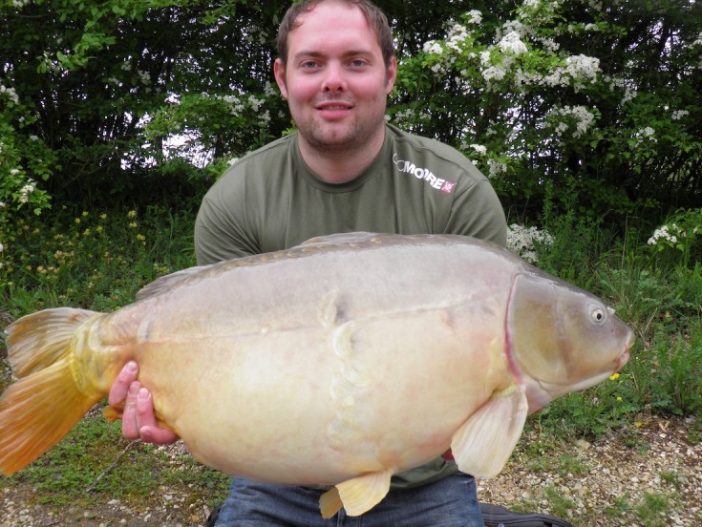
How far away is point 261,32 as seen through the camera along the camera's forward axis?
4740mm

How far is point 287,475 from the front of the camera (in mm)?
1444

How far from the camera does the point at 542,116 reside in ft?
14.5

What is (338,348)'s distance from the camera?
1370mm

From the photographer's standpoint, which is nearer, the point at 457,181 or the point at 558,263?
the point at 457,181

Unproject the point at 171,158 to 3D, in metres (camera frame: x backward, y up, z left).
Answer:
(-4.53, 0.68, 1.17)

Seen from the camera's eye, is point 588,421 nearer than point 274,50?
Yes

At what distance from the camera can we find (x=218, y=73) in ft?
15.3

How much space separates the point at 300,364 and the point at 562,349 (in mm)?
537

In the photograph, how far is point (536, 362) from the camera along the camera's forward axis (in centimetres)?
142

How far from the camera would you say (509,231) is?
13.3 ft

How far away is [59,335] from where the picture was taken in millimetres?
1561

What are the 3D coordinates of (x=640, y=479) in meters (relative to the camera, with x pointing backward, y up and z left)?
(-2.72, -0.84, -1.12)

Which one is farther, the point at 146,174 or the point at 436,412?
the point at 146,174

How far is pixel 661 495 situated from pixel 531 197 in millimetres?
2417

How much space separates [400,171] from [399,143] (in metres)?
0.11

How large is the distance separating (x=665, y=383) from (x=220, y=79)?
3.21 metres

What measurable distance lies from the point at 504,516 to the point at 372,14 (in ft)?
5.44

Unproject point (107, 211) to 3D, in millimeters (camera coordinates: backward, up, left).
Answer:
(-4715, 353, 1652)

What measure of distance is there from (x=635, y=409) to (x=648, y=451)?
206 mm

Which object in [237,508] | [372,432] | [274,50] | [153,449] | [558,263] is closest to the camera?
[372,432]

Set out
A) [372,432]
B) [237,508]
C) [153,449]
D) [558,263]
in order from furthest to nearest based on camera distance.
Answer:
[558,263] → [153,449] → [237,508] → [372,432]

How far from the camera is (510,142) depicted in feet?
13.4
